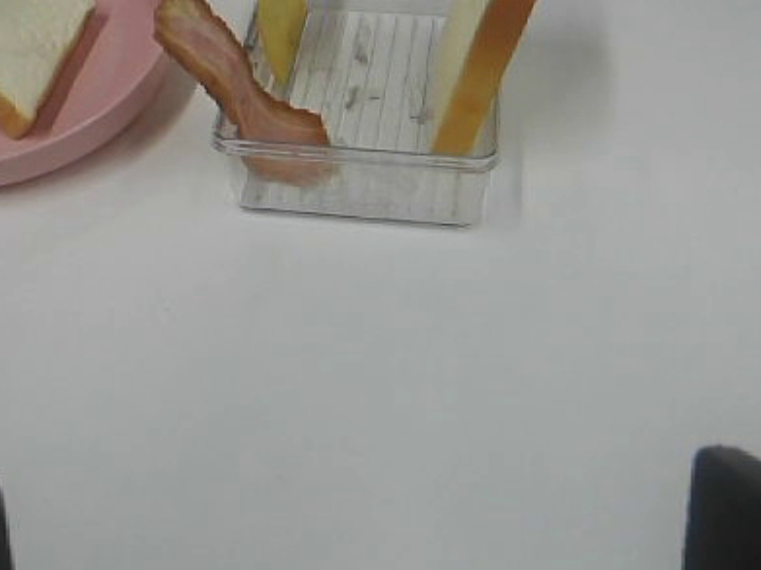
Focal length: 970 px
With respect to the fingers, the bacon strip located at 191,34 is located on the left.
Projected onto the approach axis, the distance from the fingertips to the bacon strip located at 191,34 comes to 34.8 centimeters.
